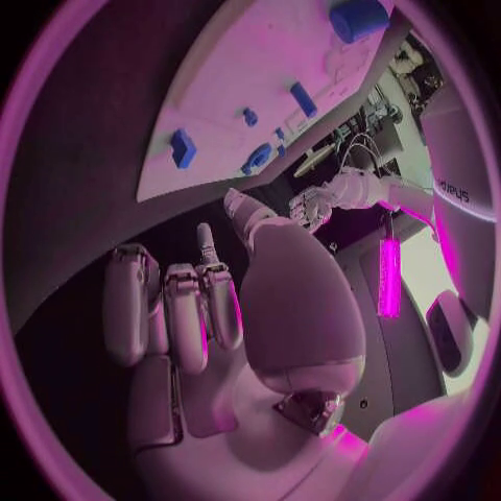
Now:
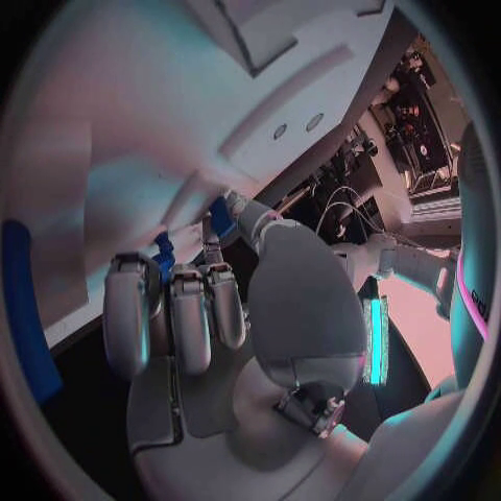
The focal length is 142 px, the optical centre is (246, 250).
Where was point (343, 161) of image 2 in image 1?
[365, 119]
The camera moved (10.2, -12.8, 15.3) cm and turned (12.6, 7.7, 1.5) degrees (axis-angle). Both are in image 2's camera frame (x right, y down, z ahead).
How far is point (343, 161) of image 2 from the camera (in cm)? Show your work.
Same point in image 1: (365, 119)
Lens distortion: too large to triangulate
Estimated depth ≈ 49.5 cm
